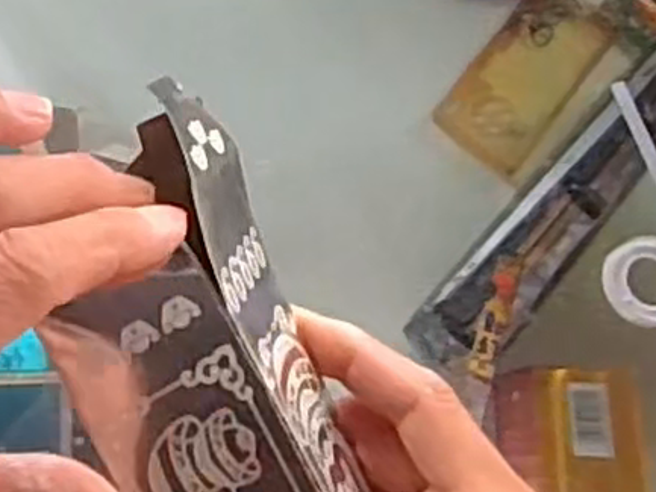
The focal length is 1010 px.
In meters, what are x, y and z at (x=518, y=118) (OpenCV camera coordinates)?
(0.140, -0.096, 0.775)

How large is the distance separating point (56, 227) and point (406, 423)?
0.116m

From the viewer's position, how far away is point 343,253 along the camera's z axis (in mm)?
809

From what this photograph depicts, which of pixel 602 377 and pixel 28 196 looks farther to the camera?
pixel 602 377

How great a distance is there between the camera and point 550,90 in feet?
2.540

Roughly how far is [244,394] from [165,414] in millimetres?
19

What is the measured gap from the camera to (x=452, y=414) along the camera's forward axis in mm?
276

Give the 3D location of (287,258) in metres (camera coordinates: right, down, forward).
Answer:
(-0.033, 0.009, 0.814)

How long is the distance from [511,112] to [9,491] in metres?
0.615

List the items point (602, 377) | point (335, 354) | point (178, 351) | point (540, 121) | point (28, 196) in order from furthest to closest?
point (540, 121)
point (602, 377)
point (335, 354)
point (178, 351)
point (28, 196)

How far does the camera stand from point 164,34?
79.0cm

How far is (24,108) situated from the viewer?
0.217 m

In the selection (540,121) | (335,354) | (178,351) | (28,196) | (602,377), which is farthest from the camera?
(540,121)

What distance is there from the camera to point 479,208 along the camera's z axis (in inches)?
30.72

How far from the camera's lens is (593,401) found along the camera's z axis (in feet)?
2.156

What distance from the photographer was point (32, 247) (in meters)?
0.199

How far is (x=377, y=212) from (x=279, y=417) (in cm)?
56.2

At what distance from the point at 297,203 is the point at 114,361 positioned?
58.5cm

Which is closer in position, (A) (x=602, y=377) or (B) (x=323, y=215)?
(A) (x=602, y=377)

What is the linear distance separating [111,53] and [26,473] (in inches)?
23.82

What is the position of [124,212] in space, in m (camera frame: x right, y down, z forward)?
(-0.045, -0.007, 0.223)

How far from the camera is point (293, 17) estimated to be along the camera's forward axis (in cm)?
79.7

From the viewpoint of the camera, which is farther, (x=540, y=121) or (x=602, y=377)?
(x=540, y=121)
